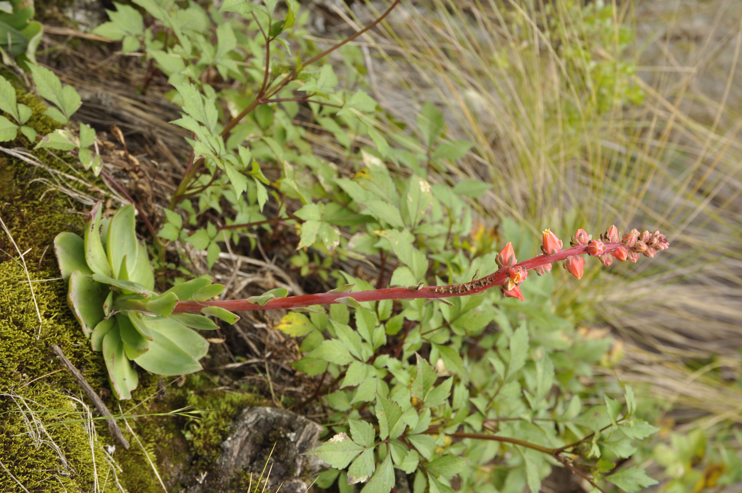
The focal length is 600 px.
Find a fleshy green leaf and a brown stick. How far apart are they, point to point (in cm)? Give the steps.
Fleshy green leaf: at (96, 244), depth ≈ 40.4 cm
Brown stick: at (92, 397), depth ≈ 38.8 cm
Offset across the image ≈ 9.9 cm
Depth offset = 40.4 − 38.8 = 1.6 cm
Total distance = √(offset across the image² + depth offset²) = √(9.9² + 1.6²) = 10.0 cm
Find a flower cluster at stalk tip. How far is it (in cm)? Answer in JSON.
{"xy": [576, 261], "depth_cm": 30.5}
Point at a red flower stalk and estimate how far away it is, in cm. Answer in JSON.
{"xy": [478, 286], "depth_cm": 30.1}
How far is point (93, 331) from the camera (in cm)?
39.2
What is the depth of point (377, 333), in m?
0.425
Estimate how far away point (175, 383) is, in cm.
44.9
